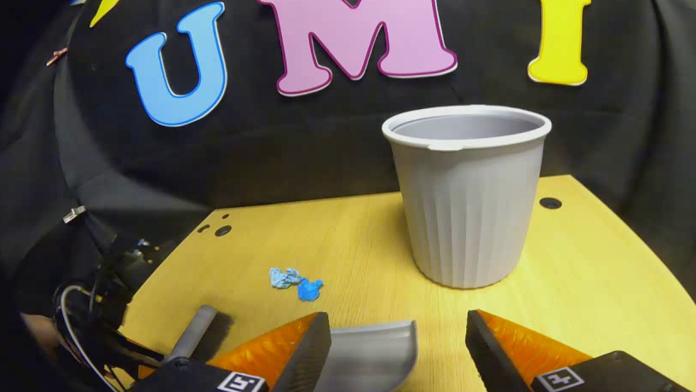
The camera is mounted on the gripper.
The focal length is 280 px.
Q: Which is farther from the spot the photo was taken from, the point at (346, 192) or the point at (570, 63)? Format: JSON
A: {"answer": "point at (346, 192)"}
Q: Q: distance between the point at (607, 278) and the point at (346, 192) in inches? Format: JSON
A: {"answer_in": 23.4}
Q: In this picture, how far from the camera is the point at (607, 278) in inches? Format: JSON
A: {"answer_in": 9.7}
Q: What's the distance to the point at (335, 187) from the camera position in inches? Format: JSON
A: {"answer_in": 26.5}
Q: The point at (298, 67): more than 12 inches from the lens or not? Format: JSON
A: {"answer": true}
